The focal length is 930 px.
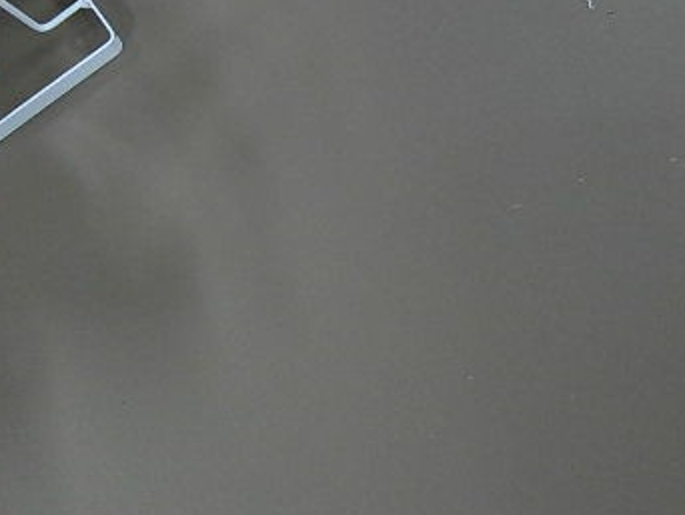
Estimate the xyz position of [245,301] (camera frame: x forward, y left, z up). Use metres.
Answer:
(0.428, 0.044, -0.020)

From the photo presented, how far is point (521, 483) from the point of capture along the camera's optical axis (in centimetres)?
41.0

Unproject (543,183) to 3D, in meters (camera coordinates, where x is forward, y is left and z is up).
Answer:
(0.427, -0.092, 0.034)

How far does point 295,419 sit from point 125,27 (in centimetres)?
20.6

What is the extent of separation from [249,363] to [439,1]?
19.4cm

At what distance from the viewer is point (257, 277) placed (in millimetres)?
429

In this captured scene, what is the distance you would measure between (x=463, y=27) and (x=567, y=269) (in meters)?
0.12

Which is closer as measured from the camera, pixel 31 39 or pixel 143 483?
pixel 143 483

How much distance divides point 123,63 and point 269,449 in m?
0.20

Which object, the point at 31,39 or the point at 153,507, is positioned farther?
the point at 31,39

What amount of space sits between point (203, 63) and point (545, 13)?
0.17 meters

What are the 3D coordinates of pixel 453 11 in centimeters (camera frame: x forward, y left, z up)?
(44.1, -5.3, 11.8)

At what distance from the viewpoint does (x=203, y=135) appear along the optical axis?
1.443ft

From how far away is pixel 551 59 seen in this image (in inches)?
17.13

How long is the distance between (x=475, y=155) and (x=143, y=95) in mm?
162

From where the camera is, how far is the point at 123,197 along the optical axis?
1.437 ft

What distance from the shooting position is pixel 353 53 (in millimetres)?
441

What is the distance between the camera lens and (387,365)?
0.42 metres

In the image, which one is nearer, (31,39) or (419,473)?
(419,473)

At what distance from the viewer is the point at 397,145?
17.08 inches

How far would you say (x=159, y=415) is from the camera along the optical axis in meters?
0.42
